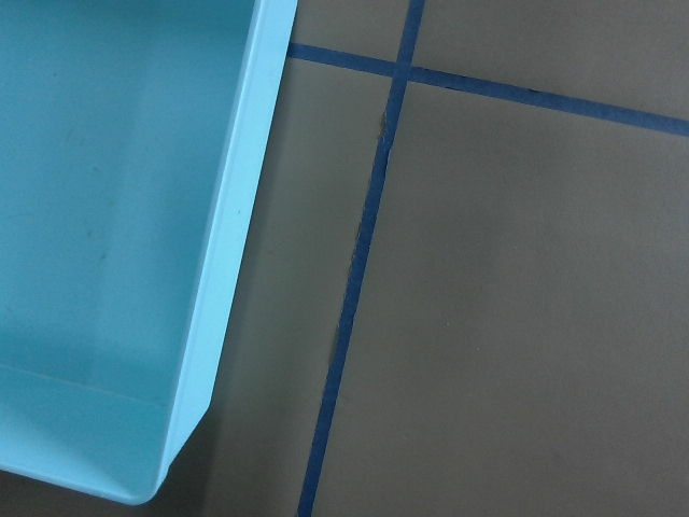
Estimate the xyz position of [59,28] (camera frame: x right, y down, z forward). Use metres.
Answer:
(-0.201, -0.161, 0.349)

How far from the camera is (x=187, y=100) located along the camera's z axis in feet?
1.132

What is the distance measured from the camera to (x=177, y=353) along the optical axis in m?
0.350

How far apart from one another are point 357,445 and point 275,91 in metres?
0.247

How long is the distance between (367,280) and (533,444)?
159 mm

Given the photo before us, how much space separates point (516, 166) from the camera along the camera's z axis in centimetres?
33.7

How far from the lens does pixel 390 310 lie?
34.3cm

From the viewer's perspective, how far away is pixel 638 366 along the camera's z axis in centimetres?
33.6

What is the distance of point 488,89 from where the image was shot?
1.104 ft

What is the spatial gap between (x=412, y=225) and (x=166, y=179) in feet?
0.572

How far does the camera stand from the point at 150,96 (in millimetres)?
347

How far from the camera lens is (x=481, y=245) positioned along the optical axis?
33.9 cm

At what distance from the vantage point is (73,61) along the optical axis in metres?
0.349

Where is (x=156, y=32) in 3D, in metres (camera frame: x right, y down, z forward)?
(-0.131, -0.156, 0.345)

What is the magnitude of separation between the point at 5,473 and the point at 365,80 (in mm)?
381

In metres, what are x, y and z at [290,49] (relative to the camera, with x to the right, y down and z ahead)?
(-0.038, -0.143, 0.342)

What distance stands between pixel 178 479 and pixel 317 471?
0.326ft

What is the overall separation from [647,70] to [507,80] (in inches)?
3.64
